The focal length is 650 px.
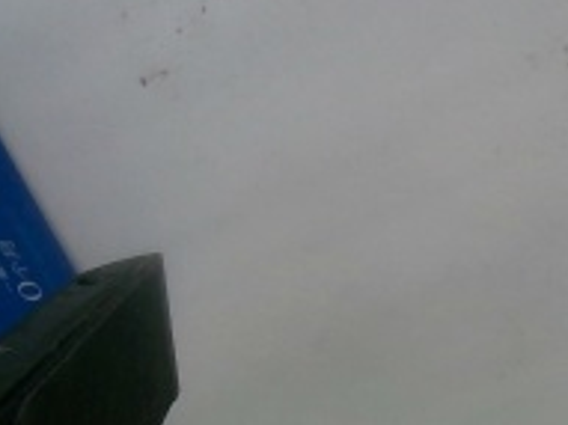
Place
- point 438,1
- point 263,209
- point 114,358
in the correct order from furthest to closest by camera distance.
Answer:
point 263,209
point 438,1
point 114,358

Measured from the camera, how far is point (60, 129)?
0.239m

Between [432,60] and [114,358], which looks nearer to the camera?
[114,358]

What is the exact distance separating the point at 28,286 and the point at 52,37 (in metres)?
0.085

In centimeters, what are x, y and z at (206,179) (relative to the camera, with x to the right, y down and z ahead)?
(-2.5, -1.1, 23.0)

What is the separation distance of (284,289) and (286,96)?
0.067 m

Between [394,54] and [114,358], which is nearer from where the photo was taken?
[114,358]

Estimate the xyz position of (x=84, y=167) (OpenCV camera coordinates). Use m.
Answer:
(-0.068, -0.015, 0.238)

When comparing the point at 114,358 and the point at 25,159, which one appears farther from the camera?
the point at 25,159

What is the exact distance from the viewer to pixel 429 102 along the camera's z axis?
0.693 feet

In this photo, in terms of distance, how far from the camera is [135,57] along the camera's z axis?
0.756 ft

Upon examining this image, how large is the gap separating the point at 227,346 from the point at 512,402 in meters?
0.104

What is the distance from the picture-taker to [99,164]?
9.34 inches

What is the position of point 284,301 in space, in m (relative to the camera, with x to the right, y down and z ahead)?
(0.001, 0.032, 0.229)

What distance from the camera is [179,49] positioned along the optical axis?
227 millimetres

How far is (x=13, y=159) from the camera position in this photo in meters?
0.243

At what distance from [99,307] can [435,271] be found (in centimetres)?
15.3

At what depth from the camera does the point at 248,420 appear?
0.777ft

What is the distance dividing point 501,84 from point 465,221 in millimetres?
47

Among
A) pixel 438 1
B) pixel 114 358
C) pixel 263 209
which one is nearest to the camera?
pixel 114 358

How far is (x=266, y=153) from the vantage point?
0.225 m

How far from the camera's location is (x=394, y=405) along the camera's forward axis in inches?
8.86

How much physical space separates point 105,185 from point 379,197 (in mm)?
96
